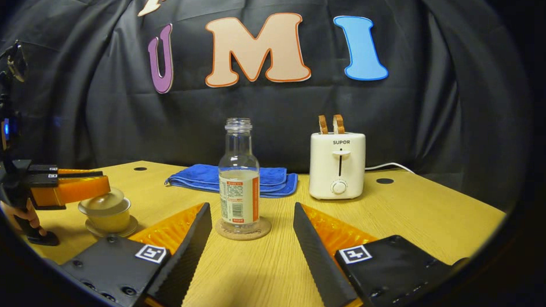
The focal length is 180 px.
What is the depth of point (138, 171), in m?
0.596
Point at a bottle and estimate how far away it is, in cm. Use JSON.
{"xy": [239, 164], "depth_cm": 24.3}
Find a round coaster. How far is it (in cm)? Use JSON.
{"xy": [262, 229], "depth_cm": 25.8}
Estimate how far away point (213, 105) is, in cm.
65.2
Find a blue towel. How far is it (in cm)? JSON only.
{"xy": [198, 177], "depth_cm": 49.6}
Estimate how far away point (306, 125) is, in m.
0.573
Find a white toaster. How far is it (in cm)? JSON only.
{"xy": [337, 148], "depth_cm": 34.3}
